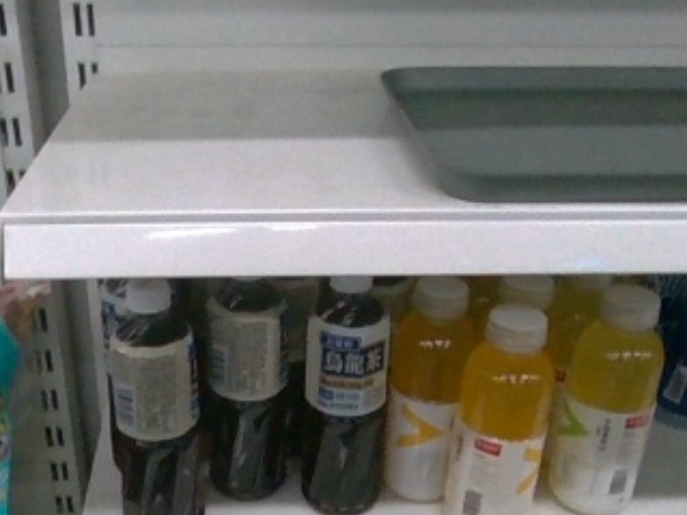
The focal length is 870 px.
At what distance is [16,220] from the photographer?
17.96 inches

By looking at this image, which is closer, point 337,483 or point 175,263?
point 175,263

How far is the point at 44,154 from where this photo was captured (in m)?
0.55

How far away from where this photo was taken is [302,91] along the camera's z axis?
716 millimetres

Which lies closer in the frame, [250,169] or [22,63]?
[250,169]

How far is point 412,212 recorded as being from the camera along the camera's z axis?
48.0 centimetres

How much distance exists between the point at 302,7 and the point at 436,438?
384 mm

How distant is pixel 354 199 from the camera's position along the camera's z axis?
0.49 m

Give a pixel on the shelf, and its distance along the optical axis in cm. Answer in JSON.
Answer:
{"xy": [199, 177], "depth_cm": 52.2}

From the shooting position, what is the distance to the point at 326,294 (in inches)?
24.95

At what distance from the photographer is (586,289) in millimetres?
684

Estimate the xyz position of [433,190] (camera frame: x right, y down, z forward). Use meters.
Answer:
(0.050, -0.038, 0.510)

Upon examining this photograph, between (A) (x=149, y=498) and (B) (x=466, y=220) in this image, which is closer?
(B) (x=466, y=220)

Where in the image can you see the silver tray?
(660, 132)

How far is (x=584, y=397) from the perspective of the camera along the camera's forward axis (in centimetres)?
67.1

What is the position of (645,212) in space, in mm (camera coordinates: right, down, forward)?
(162, -24, 495)

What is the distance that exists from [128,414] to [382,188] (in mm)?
247

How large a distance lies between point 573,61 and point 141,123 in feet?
1.33

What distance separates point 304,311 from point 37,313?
0.34m
